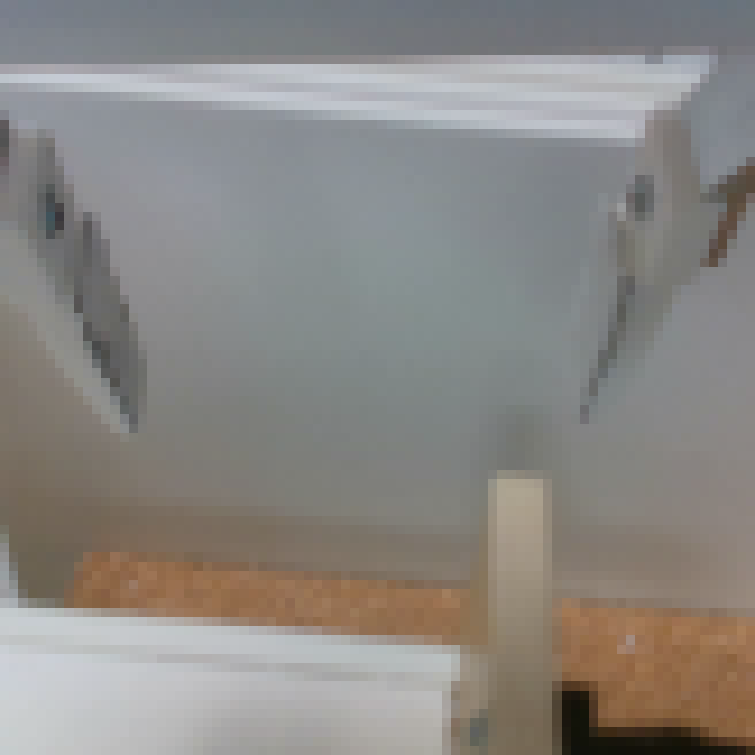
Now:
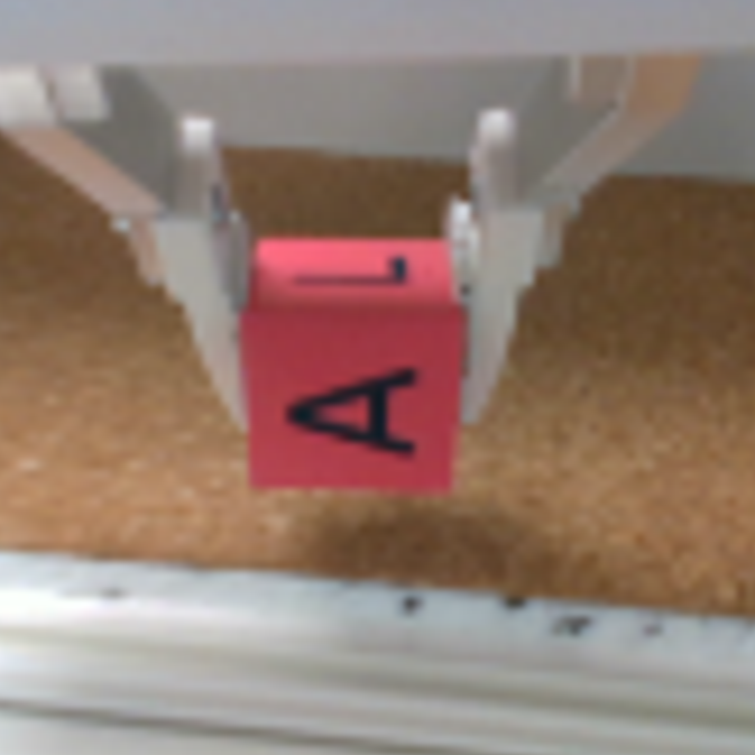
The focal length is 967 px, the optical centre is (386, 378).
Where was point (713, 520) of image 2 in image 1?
out of view
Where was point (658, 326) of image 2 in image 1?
out of view
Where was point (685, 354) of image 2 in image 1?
out of view
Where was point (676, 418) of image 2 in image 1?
out of view
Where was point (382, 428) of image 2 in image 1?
out of view
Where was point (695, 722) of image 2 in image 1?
out of view
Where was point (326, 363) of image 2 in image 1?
out of view
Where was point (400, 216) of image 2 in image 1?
out of view
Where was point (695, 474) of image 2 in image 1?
out of view
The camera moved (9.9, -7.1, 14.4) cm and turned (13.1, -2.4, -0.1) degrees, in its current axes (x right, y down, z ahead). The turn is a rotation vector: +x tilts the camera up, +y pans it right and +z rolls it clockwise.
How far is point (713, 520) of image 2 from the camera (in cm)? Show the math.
Match in image 1: out of view, so can't triangulate
Depth ~ 22.1 cm
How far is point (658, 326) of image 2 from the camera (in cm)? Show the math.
Match in image 1: out of view, so can't triangulate
Depth ~ 30.9 cm
